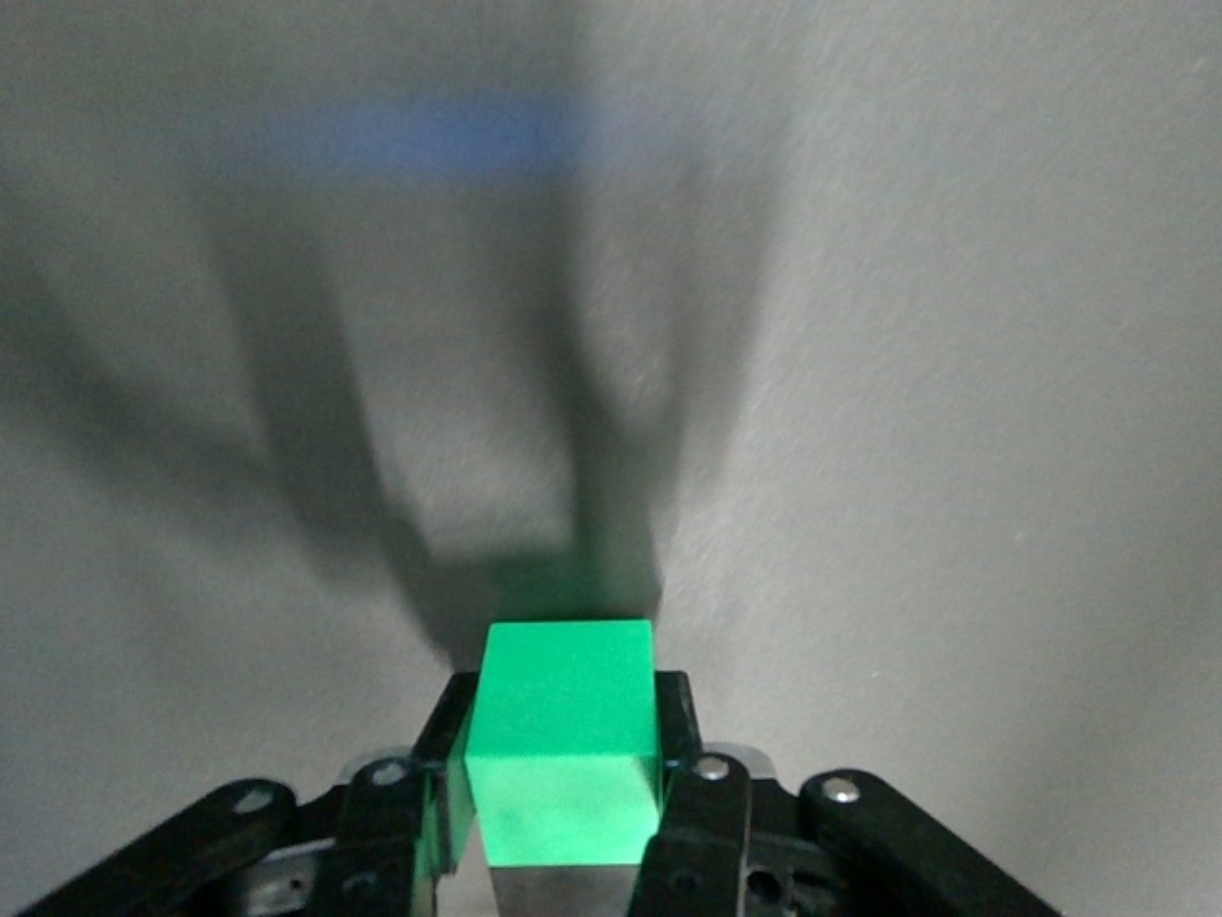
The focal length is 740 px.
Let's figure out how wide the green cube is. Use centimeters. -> 3.4
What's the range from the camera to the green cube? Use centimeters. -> 13.3
